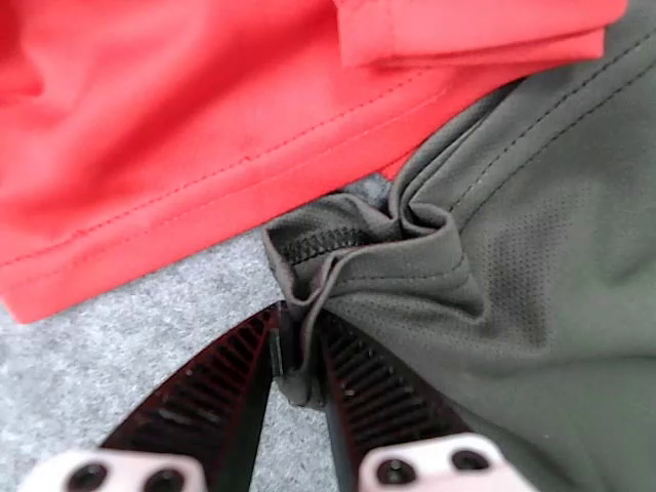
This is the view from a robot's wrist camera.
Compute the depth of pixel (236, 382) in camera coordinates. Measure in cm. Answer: 9.9 centimeters
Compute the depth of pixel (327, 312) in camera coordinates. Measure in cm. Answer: 12.8 centimeters
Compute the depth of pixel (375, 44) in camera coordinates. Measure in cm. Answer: 8.9 centimeters
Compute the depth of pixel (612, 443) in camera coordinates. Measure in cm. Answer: 15.4 centimeters
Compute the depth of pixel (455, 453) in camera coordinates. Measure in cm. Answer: 7.6 centimeters
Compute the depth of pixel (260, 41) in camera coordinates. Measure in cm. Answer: 9.4 centimeters
